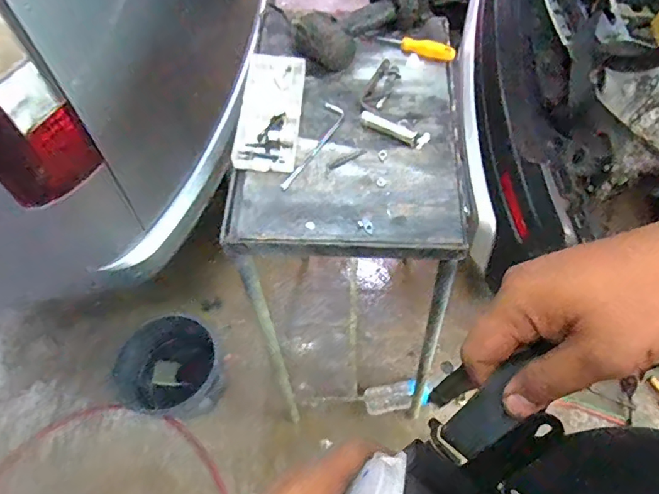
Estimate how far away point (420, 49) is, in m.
0.825
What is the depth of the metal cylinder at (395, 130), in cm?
74.9
